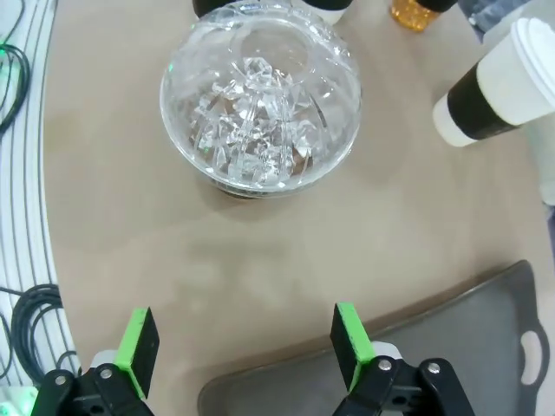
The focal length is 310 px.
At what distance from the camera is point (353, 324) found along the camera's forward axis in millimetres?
113

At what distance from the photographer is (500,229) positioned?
313 millimetres

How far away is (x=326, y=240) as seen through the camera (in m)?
0.276

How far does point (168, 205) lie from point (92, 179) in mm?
79

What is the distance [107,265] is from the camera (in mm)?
243

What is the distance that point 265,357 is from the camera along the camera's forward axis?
0.253 metres

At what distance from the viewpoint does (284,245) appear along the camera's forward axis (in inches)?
10.61

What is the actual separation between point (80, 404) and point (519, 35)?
1.103ft

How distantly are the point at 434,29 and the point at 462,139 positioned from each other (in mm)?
186

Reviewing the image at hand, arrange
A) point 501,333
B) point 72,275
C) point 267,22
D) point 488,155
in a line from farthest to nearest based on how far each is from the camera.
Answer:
point 488,155
point 501,333
point 72,275
point 267,22

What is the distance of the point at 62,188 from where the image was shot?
0.245 meters

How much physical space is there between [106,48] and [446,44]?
16.87 inches

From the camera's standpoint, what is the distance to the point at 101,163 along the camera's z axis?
0.834ft

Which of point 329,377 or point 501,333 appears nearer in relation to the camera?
point 329,377

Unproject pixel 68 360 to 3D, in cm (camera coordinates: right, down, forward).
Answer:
(-28.7, 19.9, 32.9)

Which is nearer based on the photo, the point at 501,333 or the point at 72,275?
the point at 72,275

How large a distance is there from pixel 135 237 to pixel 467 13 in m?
2.411

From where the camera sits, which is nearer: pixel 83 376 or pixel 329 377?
pixel 83 376

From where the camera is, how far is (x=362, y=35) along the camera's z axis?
320 millimetres

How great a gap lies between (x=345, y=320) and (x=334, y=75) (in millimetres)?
97

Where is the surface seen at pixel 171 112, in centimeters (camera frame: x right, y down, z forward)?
(-4.3, -4.2, 11.7)

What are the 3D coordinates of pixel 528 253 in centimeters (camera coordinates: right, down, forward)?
(33.1, 5.0, 31.9)

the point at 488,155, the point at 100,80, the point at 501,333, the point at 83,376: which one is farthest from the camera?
the point at 488,155
